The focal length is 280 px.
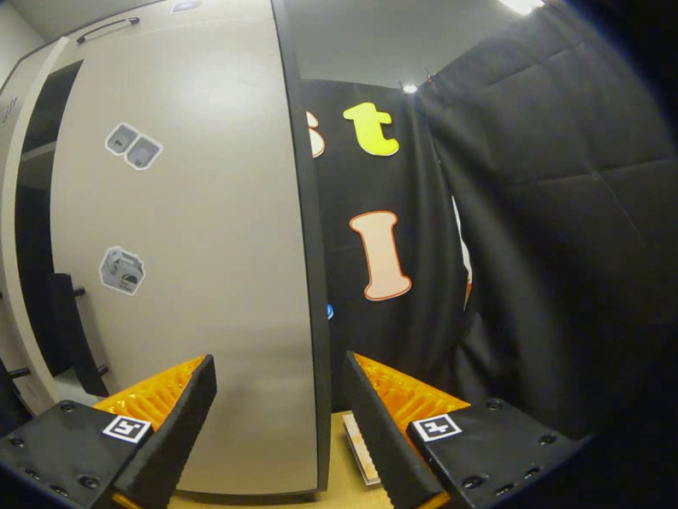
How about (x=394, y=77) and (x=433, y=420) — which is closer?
(x=433, y=420)

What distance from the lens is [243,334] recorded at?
21.4cm

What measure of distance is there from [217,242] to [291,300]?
83mm

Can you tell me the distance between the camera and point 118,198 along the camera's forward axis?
0.167 m

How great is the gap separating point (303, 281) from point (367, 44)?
142.0 cm

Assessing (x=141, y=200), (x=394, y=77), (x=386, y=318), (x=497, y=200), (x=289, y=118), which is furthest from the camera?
(x=394, y=77)

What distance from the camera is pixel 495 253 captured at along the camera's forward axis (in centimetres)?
78.3

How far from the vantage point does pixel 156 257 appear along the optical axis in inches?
7.21

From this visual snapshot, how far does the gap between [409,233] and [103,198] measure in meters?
0.903

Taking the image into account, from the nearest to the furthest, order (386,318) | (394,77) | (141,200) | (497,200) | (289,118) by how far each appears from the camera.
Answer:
(141,200) < (289,118) < (497,200) < (386,318) < (394,77)

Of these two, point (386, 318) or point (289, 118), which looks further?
point (386, 318)

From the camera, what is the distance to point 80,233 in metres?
0.153

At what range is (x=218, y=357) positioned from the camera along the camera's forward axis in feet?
0.680

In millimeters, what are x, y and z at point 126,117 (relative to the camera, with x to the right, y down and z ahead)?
(-187, -144, 161)

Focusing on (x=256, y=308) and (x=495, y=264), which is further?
(x=495, y=264)

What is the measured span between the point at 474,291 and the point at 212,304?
98.3 cm

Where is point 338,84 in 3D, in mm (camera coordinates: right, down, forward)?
(39, -796, 932)

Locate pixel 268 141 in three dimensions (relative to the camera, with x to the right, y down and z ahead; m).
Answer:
(-0.057, -0.111, 0.210)

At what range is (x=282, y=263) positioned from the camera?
222 millimetres

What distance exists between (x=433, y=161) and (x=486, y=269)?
49.6 centimetres

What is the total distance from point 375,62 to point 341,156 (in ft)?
2.304

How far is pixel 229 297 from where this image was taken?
208 mm

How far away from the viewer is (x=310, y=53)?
917 millimetres
